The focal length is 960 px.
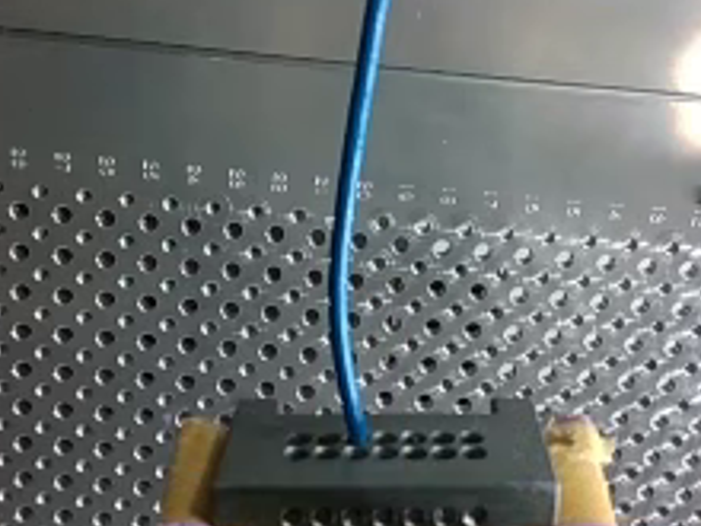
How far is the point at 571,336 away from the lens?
1.544 ft

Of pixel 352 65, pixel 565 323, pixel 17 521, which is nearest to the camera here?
pixel 352 65

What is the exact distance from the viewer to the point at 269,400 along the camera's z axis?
18.36 inches

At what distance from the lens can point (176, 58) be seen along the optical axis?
0.44 m

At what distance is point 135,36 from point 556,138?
19.6cm

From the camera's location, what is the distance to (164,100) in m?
0.44

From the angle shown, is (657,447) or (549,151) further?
(657,447)

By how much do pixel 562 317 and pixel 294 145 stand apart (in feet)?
0.51

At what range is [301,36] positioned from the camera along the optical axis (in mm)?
436

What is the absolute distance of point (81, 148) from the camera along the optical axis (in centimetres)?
45.1

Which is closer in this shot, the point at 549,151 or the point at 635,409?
the point at 549,151

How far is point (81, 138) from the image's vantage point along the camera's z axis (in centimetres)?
44.9

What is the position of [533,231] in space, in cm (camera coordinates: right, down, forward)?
(8.8, -1.5, 45.7)

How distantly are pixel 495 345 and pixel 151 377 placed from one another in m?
0.17

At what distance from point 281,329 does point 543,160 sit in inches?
5.89

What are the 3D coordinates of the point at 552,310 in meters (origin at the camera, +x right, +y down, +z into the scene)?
(0.099, 0.023, 0.467)

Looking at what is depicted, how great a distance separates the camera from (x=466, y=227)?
18.11 inches

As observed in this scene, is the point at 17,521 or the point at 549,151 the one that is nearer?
the point at 549,151

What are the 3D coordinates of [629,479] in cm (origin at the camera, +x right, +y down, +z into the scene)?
(14.5, 11.3, 49.1)

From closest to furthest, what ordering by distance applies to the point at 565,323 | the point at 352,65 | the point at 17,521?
1. the point at 352,65
2. the point at 565,323
3. the point at 17,521

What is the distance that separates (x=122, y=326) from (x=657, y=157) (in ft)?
0.88

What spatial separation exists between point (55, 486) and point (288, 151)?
0.21 m

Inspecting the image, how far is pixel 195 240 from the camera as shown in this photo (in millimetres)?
461
